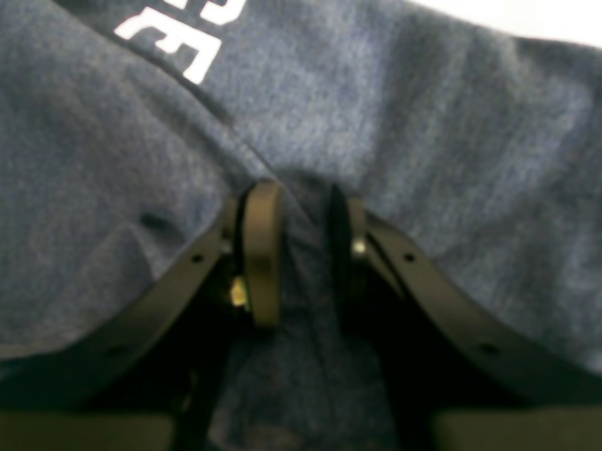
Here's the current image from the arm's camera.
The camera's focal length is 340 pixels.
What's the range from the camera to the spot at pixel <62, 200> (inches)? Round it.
About 4 inches.

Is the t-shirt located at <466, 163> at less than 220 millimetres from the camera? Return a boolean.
True

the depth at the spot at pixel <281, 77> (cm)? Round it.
11 centimetres from the camera.

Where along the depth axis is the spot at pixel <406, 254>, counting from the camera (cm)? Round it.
Approximately 8 centimetres.

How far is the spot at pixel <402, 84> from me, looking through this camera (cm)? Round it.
Maybe 11 centimetres.

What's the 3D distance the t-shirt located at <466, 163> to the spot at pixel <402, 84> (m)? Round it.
That's roughly 0.03 metres.

